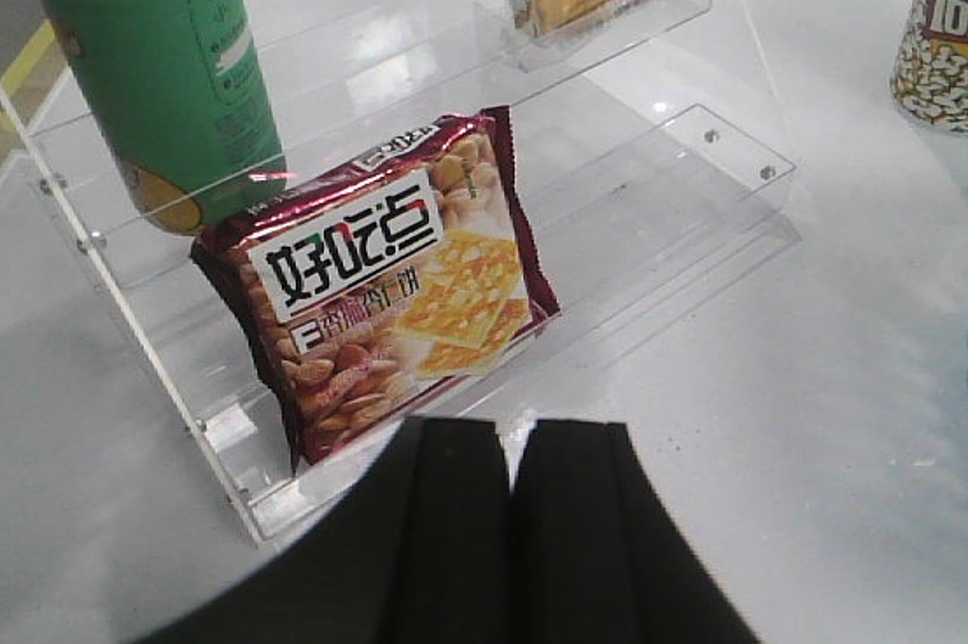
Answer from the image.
- the brown-red snack packet at <380, 282> real width: 14 cm
